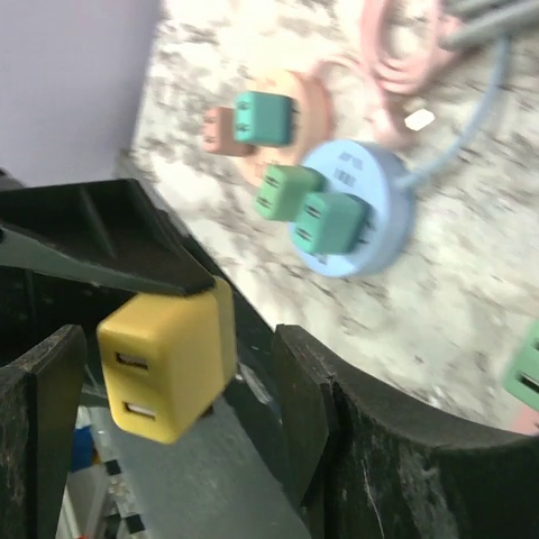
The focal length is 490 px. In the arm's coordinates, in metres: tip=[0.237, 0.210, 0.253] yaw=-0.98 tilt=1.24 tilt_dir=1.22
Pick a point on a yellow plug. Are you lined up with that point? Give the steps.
Yellow plug: at (165, 336)
Spot straight below the gripper: (181, 332)
Gap right in the picture ≈ 0.006 m (measured parallel to the ground, though from here the point appears left of the landing spot)
Gap up in the picture ≈ 0.001 m
Picture right, in the arm's axes = (cos(yaw), sin(yaw)) = (cos(-0.98), sin(-0.98)) = (0.557, -0.830)
Picture up, in the arm's axes = (-sin(yaw), cos(yaw)) = (0.830, 0.557)
Move = gap right × picture right + gap up × picture up = 0.006 × (0.557, -0.830) + 0.001 × (0.830, 0.557) = (0.004, -0.004) m
New position = tip + move = (0.237, 0.210) + (0.004, -0.004) = (0.241, 0.206) m
Distance to move = √(0.004² + (-0.004)²) = 0.006 m
Lined up (within 0.02 m)? 0.006 < 0.02, so yes
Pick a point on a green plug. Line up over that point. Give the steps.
Green plug: at (290, 182)
Spot straight below the gripper: (181, 332)
Gap right in the picture ≈ -0.151 m (measured parallel to the ground, though from here the point appears right of the landing spot)
Gap up in the picture ≈ 0.085 m
Picture right, in the arm's axes = (cos(yaw), sin(yaw)) = (cos(-0.98), sin(-0.98)) = (0.557, -0.830)
Picture up, in the arm's axes = (-sin(yaw), cos(yaw)) = (0.830, 0.557)
Move = gap right × picture right + gap up × picture up = -0.151 × (0.557, -0.830) + 0.085 × (0.830, 0.557) = (-0.014, 0.173) m
New position = tip + move = (0.237, 0.210) + (-0.014, 0.173) = (0.223, 0.383) m
Distance to move = √((-0.014)² + 0.173²) = 0.174 m
Lined up already (within 0.02 m)? 0.174 ≥ 0.02, so no
